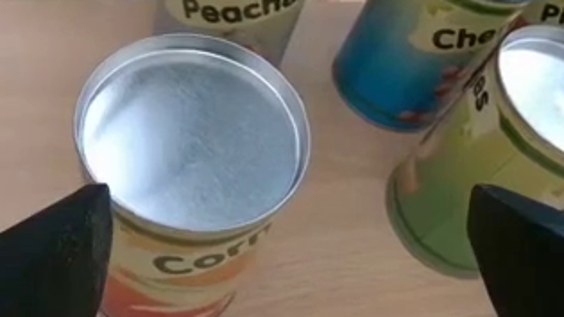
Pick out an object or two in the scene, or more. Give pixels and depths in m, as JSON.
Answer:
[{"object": "Corn can", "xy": [192, 174], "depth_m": 0.161}]

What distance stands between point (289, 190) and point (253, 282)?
0.100 m

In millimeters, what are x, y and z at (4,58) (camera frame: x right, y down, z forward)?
(-139, -50, 278)

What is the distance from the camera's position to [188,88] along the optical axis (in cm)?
17.7

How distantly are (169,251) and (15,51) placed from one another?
0.177 m

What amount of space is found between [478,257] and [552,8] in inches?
8.72

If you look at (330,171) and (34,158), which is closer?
(34,158)

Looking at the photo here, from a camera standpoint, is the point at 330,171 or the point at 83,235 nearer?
the point at 83,235

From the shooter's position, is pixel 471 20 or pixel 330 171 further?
pixel 330 171

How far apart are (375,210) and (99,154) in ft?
0.542

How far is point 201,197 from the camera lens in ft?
0.519

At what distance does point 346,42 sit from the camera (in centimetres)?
31.3

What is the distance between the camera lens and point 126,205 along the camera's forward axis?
0.150 meters

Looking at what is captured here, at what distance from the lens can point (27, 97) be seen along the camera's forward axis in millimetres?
271

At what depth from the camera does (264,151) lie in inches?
6.77

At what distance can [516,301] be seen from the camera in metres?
0.096

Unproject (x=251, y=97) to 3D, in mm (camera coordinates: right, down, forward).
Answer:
(-10, -19, 181)

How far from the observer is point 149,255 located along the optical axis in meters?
0.166
